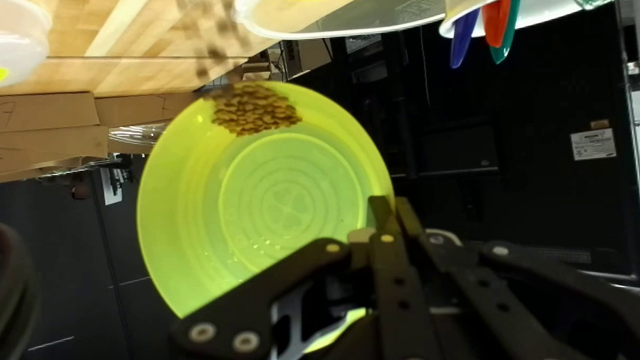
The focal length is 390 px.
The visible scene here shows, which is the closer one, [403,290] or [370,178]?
[403,290]

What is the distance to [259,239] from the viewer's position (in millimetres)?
202

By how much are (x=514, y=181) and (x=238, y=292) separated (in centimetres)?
126.2

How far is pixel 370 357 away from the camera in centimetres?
8.0

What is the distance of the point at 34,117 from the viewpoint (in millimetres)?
726

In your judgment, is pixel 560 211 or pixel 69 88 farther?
pixel 560 211

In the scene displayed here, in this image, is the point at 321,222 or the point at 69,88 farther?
the point at 69,88

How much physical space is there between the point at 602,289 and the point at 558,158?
1.15m

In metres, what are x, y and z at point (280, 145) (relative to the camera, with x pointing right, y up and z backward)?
(-0.020, 0.018, -0.197)

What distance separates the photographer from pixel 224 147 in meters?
0.20

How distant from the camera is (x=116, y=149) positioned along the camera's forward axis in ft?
4.08

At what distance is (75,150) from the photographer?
77.3 centimetres

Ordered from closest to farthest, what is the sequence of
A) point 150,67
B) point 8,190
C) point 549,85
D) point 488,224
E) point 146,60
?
1. point 146,60
2. point 150,67
3. point 549,85
4. point 488,224
5. point 8,190

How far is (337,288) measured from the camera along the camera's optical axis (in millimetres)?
121

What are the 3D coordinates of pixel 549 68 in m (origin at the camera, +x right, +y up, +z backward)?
(0.639, 0.311, -1.084)

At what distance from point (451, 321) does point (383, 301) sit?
0.02 m

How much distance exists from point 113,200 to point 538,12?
5725mm

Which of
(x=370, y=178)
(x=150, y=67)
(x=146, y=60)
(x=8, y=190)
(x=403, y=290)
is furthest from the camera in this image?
(x=8, y=190)

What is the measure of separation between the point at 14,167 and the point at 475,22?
0.81 meters

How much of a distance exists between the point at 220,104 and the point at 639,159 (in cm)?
112.4

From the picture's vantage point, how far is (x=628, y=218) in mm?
962

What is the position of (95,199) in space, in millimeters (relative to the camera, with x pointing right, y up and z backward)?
(-2921, -256, -5078)

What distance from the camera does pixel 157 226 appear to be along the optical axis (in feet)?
0.62
